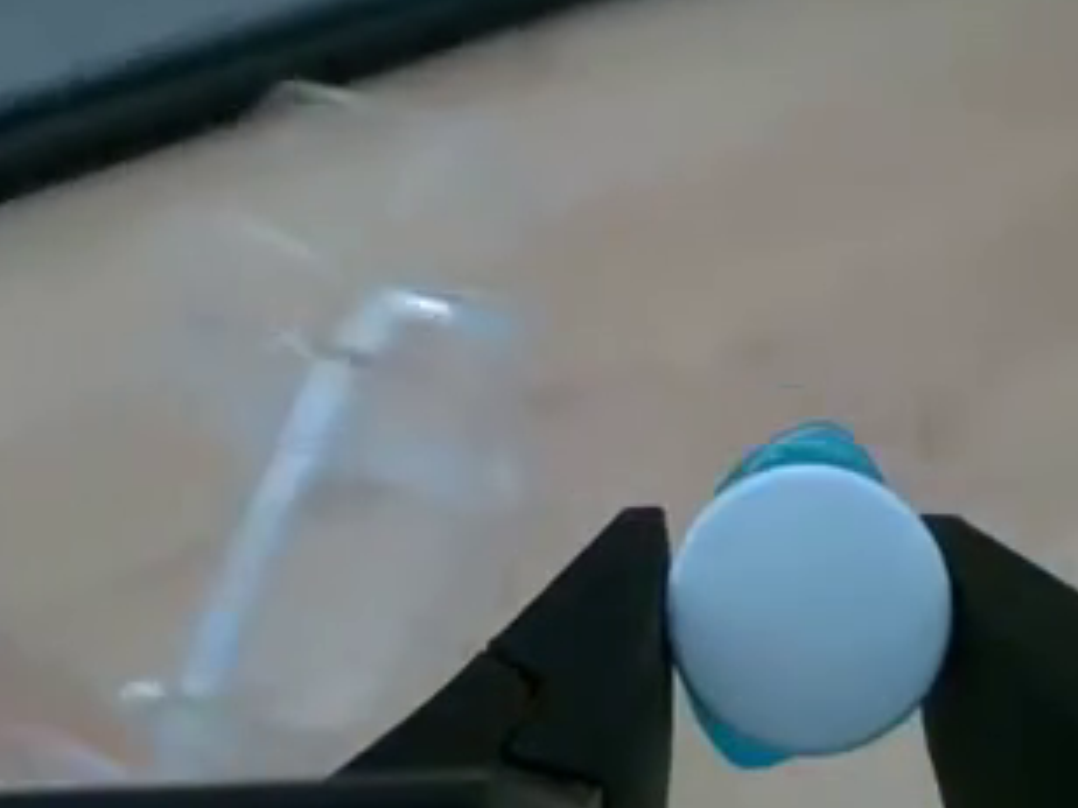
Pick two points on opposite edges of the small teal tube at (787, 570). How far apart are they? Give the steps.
True span ≈ 2.3 cm
Edges: (736, 468), (872, 740)
Span in the image = √((872 − 736)² + (740 − 468)²) = 304 px
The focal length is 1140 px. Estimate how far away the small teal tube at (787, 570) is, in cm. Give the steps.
Depth = focal length × true span / span in the image = 1140 × 2.3 / 304 = 8.6 cm
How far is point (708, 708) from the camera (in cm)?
8.9
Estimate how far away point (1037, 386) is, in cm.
30.5
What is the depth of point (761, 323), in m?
0.31
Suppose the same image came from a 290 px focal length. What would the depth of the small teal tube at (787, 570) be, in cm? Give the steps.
Depth = focal length × true span / span in the image = 290 × 2.3 / 304 = 2.2 cm
